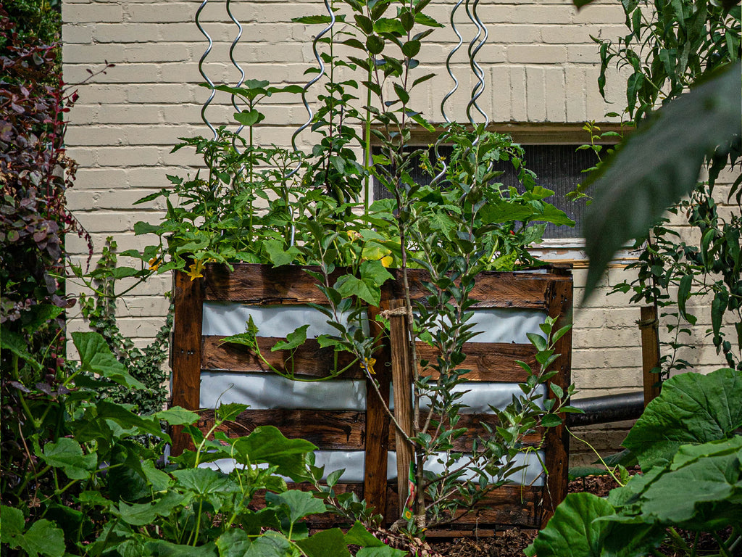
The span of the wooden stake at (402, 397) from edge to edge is 0.05 m.
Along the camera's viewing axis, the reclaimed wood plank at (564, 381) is 2.92 m out.
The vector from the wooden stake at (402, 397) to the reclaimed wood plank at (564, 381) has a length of 0.51 m.
